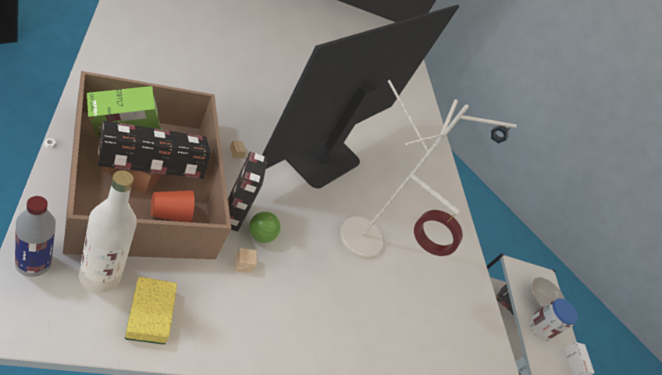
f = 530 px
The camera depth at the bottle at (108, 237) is 0.89 m.
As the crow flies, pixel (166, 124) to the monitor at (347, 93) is 0.46 m.
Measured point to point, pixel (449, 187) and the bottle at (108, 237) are 1.10 m apart.
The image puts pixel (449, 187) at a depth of 1.69 m.
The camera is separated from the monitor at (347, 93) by 1.29 m.
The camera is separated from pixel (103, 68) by 1.39 m.
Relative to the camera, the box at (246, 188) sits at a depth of 1.13 m.
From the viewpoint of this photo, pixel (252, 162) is 1.14 m away.
